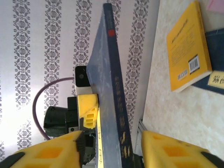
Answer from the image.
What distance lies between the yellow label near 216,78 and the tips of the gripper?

282 mm

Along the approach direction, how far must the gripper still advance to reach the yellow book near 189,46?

289 mm

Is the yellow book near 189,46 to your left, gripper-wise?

no

